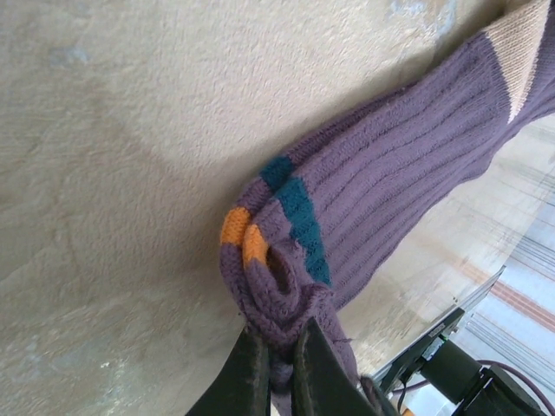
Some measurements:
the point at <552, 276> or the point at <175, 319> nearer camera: The point at <175, 319>
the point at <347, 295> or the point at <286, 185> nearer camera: The point at <286, 185>
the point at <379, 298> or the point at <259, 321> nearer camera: The point at <259, 321>
